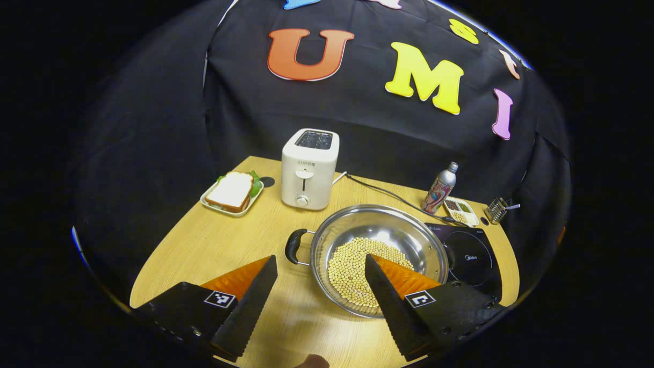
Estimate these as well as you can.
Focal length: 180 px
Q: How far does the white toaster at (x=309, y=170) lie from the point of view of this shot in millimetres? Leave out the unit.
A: 345
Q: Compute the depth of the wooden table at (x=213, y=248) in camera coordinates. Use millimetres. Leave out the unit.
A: 264
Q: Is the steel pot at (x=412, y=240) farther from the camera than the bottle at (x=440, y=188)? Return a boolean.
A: false
